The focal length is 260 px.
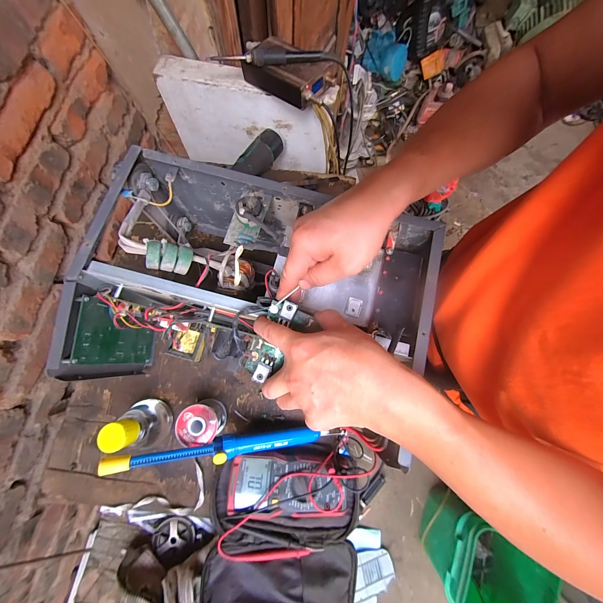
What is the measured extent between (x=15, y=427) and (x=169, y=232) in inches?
19.32

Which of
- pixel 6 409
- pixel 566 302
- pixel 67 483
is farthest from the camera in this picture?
pixel 6 409

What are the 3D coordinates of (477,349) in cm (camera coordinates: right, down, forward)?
(21.1, 5.8, 31.2)

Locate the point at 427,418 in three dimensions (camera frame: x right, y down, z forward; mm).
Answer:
(94, 87, 193)

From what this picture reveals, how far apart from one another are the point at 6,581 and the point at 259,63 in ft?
3.700

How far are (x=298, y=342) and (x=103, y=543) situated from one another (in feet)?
1.664

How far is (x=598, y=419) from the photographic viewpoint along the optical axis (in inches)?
7.35

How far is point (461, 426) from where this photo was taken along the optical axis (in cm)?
19.4

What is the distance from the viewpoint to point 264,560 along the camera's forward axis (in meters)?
0.396

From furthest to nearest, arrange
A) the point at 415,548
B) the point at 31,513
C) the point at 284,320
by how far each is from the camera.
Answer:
the point at 415,548 > the point at 31,513 > the point at 284,320

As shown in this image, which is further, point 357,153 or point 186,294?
point 357,153

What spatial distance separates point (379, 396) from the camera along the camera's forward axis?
0.649 ft

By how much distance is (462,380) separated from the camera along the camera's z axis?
336 millimetres

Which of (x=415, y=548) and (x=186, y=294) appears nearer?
(x=186, y=294)

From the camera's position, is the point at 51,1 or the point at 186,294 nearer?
the point at 186,294

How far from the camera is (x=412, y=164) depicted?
0.227 m

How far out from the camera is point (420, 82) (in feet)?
5.086

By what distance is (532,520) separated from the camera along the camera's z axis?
0.605 feet

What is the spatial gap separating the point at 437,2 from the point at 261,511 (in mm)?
2134

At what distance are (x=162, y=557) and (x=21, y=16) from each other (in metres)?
0.889

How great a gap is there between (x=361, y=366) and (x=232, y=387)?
342 millimetres

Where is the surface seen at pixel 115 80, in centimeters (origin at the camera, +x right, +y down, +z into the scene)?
(-44.5, -52.8, 62.1)

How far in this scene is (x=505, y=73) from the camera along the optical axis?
0.247 meters
